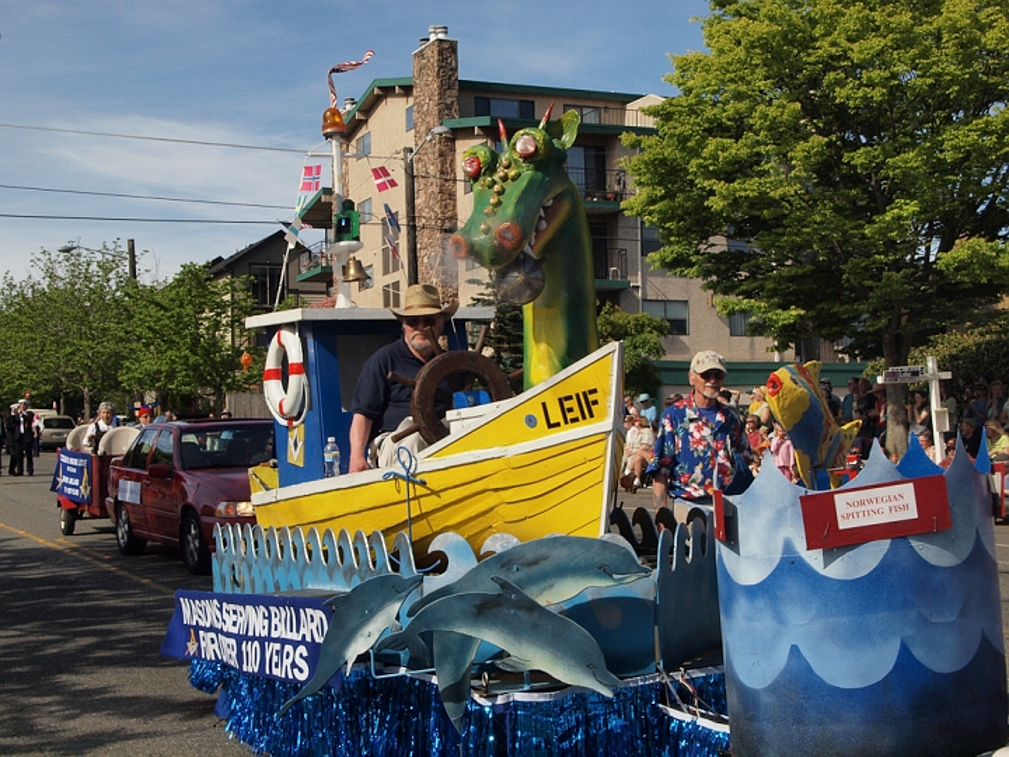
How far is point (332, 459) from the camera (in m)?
6.766
